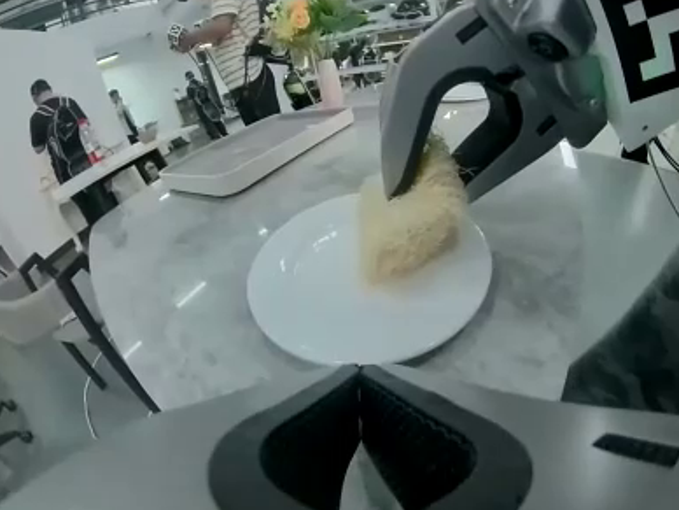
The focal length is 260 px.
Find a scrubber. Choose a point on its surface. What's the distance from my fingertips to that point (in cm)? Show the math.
Where the fingertips would meet: at (374, 360), depth ≈ 11.0 cm
Scrubber: at (410, 232), depth ≈ 14.5 cm
Ahead = object depth − fingertip depth = 14.5 − 11.0 = 3.5 cm
Right of the fingertips ≈ 2.2 cm
Down from the fingertips ≈ -5.7 cm
Straight-line distance = √(ahead² + right² + down²) = √(3.5² + 2.2² + (-5.7)²) = 7.0 cm
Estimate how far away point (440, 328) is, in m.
0.120
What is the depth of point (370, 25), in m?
2.315
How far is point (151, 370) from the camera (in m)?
0.131
